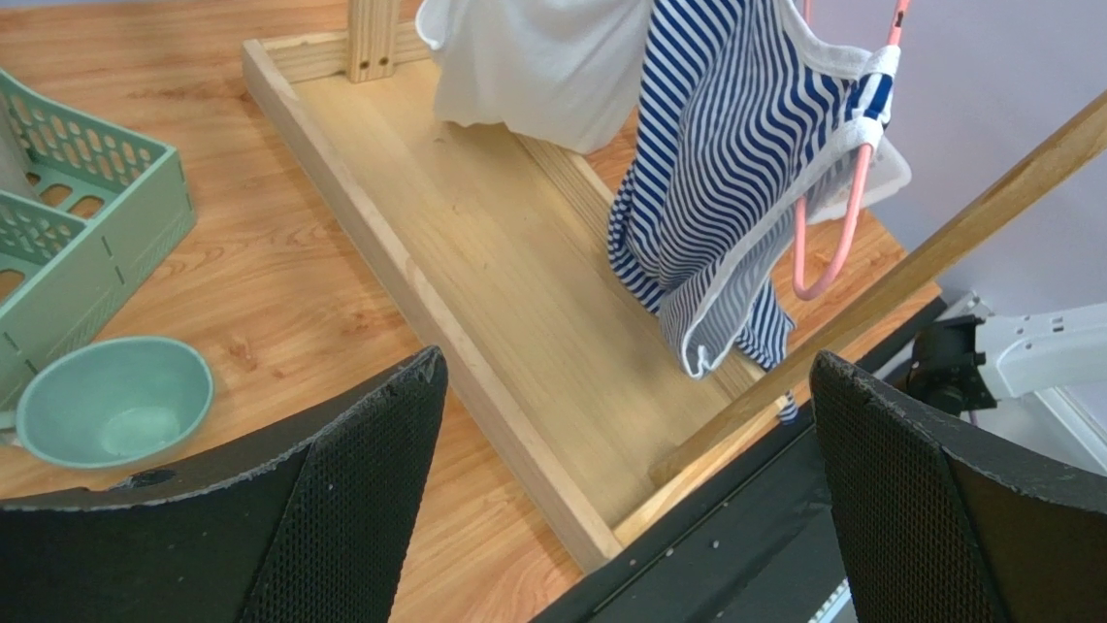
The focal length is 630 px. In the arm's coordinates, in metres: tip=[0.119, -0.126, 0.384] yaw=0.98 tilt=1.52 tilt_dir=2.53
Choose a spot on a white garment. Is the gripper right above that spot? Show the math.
White garment: at (547, 49)
Spot straight below the gripper: (434, 611)
Error right in the picture ≈ -0.008 m (measured parallel to the ground, though from here the point appears right of the landing spot)
Error up in the picture ≈ 0.345 m
Picture right, in the arm's axes = (cos(yaw), sin(yaw)) = (cos(0.98), sin(0.98)) = (0.557, 0.830)
Picture up, in the arm's axes = (-sin(yaw), cos(yaw)) = (-0.830, 0.557)
Move = error right * picture right + error up * picture up = -0.008 * (0.557, 0.830) + 0.345 * (-0.830, 0.557) = (-0.291, 0.186) m
Goal = tip + move = (0.119, -0.126) + (-0.291, 0.186) = (-0.172, 0.060) m
Length of the move = sqrt((-0.291)^2 + 0.186^2) = 0.345 m
Lined up (within 0.02 m)? 0.345 >= 0.02, so no
